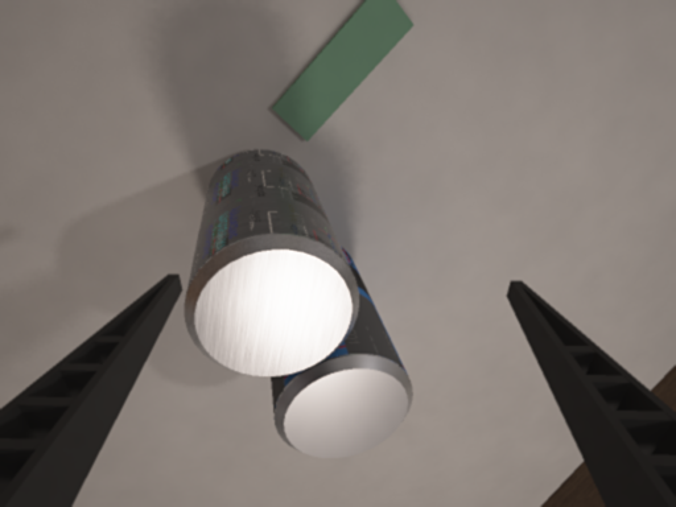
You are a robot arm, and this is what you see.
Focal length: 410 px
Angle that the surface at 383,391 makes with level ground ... 0 degrees
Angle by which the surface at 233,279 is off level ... 0 degrees
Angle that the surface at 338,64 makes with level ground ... 0 degrees
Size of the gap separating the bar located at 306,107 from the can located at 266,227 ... 1.4 cm
